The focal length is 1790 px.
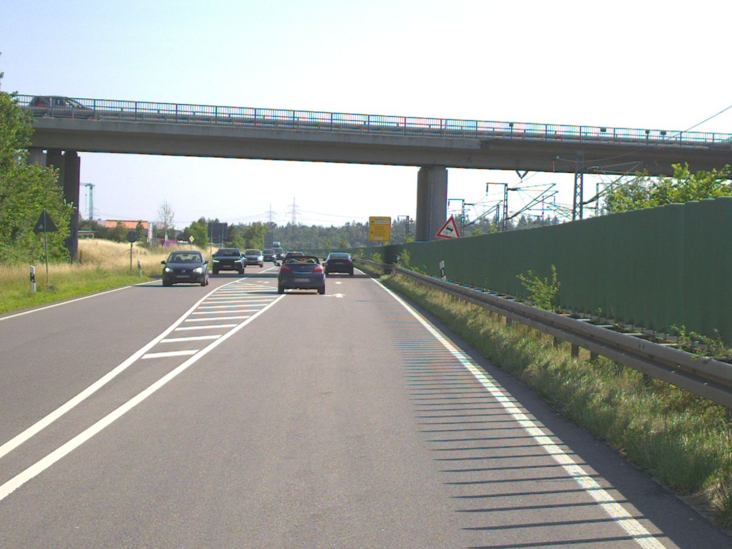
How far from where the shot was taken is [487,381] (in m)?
21.4

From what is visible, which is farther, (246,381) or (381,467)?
(246,381)

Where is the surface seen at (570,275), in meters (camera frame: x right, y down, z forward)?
(2.96, 0.01, 25.91)

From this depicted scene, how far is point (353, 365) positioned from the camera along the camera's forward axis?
24.3 meters

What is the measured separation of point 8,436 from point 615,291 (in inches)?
338

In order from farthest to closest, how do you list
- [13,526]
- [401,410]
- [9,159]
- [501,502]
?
[9,159] > [401,410] > [501,502] > [13,526]

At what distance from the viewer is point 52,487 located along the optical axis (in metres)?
11.5

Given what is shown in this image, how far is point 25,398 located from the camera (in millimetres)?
18507

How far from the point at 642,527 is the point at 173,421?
697 centimetres

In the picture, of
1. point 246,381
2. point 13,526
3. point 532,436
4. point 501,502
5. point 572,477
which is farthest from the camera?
point 246,381

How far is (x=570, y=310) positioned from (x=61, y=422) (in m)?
11.2

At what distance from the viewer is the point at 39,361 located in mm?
24223

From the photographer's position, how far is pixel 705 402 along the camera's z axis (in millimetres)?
14435

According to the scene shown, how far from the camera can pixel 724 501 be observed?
35.9 ft

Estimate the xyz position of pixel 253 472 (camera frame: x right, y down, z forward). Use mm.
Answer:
(-790, 1380, 12541)

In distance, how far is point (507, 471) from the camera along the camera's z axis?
42.1 feet

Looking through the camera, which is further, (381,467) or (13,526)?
(381,467)

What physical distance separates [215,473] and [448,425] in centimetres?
401

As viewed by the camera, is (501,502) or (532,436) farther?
(532,436)

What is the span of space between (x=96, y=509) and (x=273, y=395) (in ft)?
28.1

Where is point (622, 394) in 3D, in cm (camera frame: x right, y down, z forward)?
(271, 126, 1884)

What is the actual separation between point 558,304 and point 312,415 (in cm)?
899

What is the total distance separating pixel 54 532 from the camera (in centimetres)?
977
